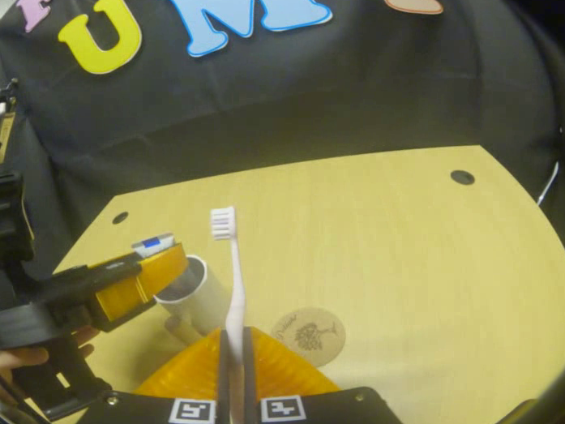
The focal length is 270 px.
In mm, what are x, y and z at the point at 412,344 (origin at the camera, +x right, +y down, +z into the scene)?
(153, 161, 229)

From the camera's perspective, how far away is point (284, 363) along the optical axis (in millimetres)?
100

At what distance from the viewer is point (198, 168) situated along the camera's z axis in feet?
2.348

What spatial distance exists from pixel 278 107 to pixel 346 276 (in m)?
0.452

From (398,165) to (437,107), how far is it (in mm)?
205

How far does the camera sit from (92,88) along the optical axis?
562 millimetres

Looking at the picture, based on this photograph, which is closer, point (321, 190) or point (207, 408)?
point (207, 408)

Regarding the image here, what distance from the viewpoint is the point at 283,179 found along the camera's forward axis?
584 mm

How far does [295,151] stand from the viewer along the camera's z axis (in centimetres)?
64.2

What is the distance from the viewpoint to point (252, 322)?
29.5cm

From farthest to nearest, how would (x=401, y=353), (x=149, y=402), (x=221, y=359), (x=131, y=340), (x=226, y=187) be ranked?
(x=226, y=187) > (x=131, y=340) > (x=401, y=353) > (x=221, y=359) > (x=149, y=402)

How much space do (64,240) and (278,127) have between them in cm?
93.7

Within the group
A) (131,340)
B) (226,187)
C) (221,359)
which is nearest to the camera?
(221,359)

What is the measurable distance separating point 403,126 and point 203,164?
1.792 feet

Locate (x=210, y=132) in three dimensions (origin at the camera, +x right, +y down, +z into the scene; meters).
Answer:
(-0.182, -0.240, 0.640)

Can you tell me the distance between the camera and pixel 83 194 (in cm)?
82.9

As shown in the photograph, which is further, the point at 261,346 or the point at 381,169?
the point at 381,169

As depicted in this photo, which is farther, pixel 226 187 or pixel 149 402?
pixel 226 187

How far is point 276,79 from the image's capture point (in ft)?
1.727

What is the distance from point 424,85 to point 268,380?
0.651m

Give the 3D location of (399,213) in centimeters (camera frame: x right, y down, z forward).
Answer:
(20.1, 0.1, 41.6)

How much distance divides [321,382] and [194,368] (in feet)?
0.178

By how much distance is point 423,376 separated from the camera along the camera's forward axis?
19.2cm
